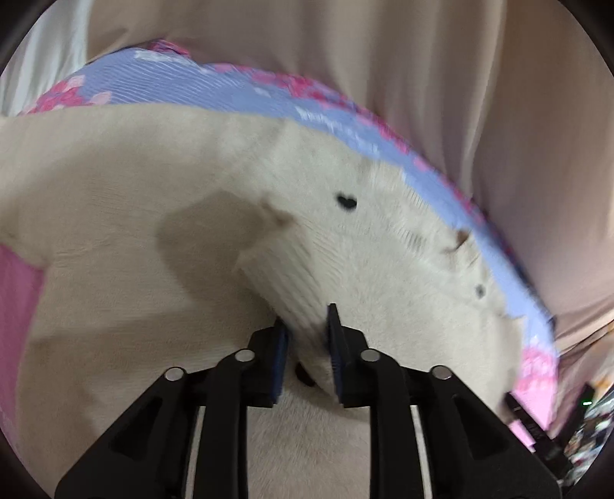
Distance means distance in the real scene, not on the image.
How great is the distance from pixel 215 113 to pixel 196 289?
0.161m

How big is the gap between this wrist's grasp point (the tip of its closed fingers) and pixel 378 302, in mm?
55

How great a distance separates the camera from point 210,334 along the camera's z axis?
11.1cm

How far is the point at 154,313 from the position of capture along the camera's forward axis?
0.334ft

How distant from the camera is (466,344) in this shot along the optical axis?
175 mm

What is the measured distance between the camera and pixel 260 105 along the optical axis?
20.9 cm

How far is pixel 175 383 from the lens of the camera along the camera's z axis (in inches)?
2.37

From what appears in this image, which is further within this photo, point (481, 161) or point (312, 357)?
point (481, 161)

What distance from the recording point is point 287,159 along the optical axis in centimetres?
18.8

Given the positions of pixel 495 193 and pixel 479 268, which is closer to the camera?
pixel 479 268

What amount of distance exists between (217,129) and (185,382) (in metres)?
0.185

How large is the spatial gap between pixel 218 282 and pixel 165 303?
3.3 cm

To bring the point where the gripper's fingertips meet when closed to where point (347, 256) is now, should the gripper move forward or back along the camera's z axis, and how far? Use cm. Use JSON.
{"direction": "forward", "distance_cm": 3.5}

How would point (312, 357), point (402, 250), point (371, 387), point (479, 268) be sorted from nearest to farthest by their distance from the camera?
point (371, 387) → point (312, 357) → point (402, 250) → point (479, 268)

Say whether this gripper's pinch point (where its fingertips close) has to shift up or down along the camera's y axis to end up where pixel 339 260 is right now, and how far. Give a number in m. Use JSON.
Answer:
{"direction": "up", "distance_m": 0.030}

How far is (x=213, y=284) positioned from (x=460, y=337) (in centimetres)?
20.7

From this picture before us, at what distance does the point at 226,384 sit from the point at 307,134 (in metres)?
0.222

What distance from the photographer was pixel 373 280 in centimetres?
16.4

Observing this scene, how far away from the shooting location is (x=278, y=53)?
26.6 centimetres

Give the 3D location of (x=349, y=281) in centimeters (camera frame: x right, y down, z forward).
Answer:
(2.9, 1.8, 15.4)

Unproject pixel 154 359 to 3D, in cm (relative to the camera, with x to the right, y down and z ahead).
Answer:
(-7.4, 5.2, 9.2)

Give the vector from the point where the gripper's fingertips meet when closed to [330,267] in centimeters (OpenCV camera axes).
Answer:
(1.7, -2.6, 2.1)

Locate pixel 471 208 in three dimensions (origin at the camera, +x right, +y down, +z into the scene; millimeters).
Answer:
(323, -89, 373)

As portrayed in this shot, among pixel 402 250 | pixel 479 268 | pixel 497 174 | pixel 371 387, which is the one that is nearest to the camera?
pixel 371 387

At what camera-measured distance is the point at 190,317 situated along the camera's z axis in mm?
110

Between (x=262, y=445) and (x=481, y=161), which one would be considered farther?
(x=481, y=161)

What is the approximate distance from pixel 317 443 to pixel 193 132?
0.228 metres
